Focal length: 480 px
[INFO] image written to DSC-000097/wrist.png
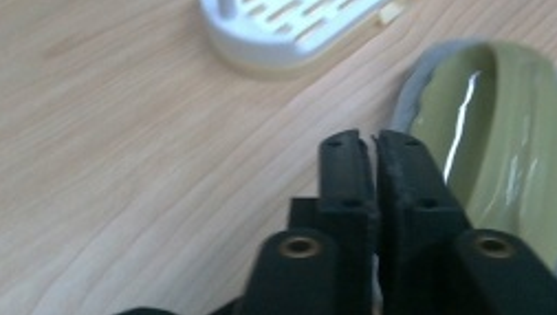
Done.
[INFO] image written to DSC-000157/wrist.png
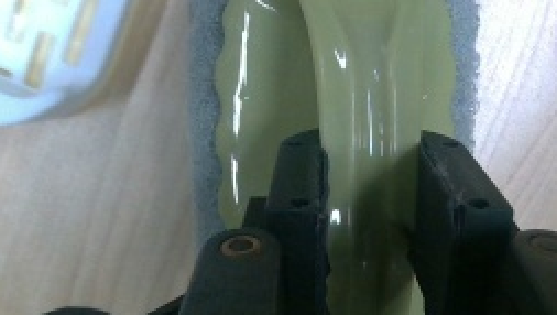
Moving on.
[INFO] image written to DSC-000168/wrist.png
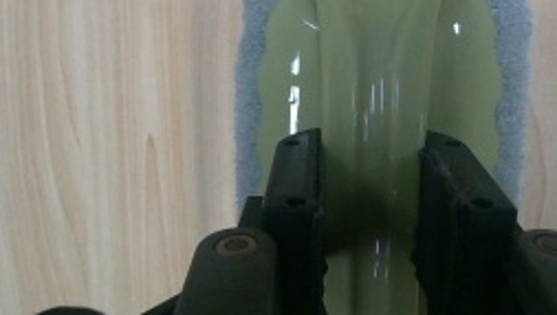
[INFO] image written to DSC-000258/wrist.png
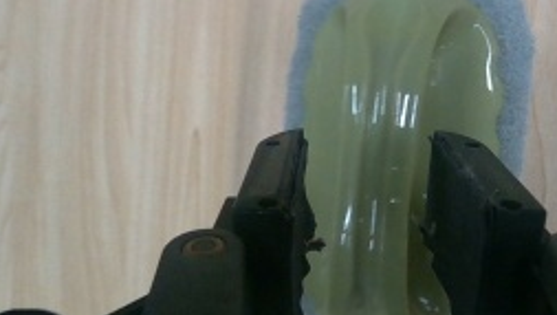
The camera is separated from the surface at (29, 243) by 33.3 centimetres.
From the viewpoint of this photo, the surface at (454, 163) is 8.7 centimetres away.
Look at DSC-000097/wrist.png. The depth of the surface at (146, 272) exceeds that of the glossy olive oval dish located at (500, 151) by 3.9 centimetres.
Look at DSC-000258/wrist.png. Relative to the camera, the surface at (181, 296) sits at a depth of 6.3 centimetres.
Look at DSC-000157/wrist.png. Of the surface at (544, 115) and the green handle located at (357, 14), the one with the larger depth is the surface at (544, 115).
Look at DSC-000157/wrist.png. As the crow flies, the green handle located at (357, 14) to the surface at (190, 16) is 6.4 centimetres.
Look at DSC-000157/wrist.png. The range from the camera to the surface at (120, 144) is 16.9 centimetres.
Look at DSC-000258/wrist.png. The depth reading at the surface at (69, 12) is 29.1 centimetres.
